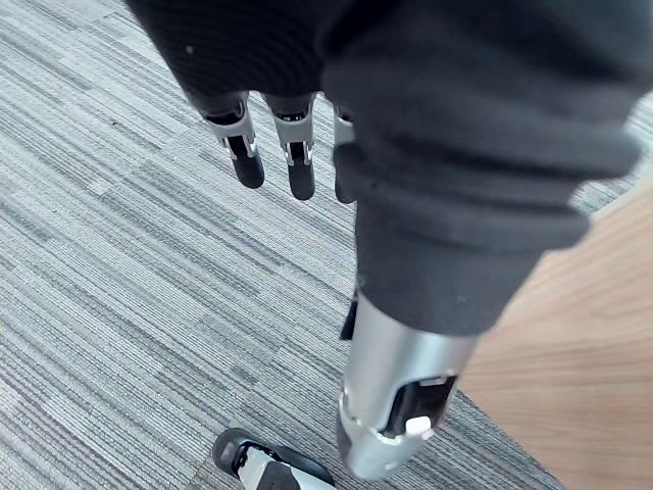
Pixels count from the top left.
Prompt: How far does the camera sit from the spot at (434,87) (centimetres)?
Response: about 4.3 centimetres

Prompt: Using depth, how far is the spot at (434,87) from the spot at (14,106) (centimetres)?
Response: about 99.9 centimetres

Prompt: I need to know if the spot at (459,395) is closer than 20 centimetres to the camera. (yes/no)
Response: no

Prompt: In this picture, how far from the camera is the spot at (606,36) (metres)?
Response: about 0.034 metres

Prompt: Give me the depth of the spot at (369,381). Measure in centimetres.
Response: about 6.7 centimetres

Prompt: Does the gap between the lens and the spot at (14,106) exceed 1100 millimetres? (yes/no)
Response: no

